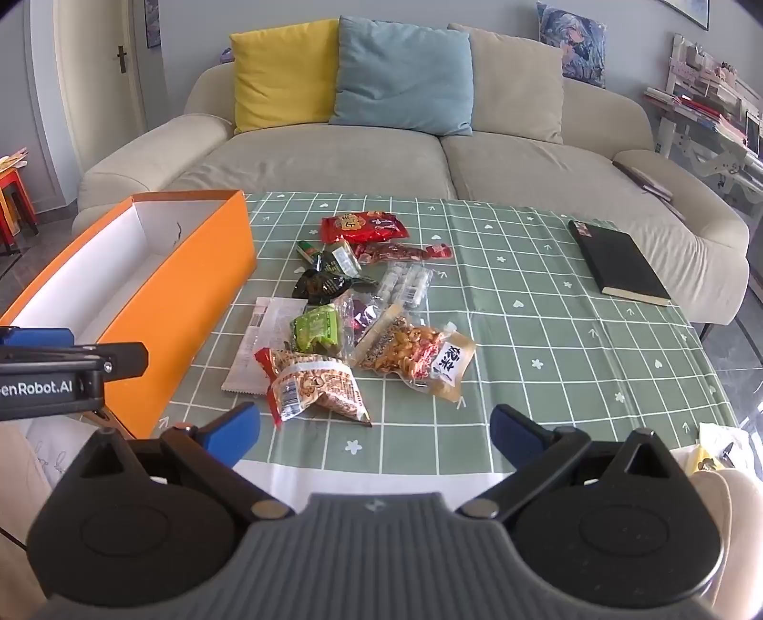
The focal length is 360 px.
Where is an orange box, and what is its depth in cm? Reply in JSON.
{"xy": [160, 267], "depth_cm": 27.8}
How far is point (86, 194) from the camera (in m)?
0.71
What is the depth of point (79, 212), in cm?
72.8
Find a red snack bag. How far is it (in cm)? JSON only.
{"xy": [364, 227], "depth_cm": 50.1}
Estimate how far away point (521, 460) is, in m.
0.10
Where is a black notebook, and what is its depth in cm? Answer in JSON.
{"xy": [618, 265], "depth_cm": 48.4}
